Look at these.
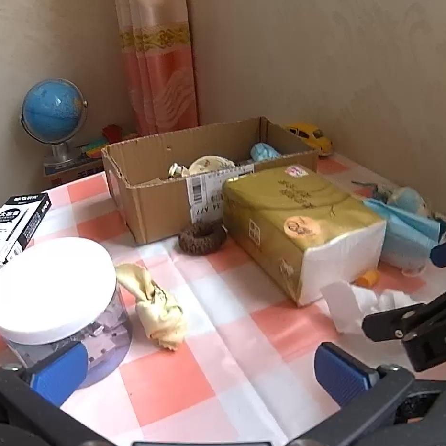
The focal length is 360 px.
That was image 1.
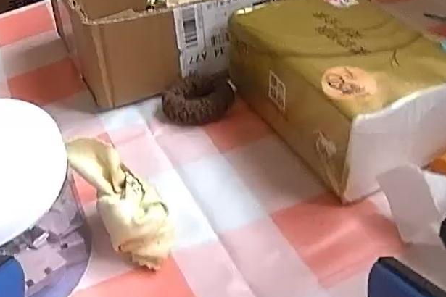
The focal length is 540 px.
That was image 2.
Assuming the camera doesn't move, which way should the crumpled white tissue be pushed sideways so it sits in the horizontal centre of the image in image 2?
Left.

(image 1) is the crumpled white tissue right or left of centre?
Right.

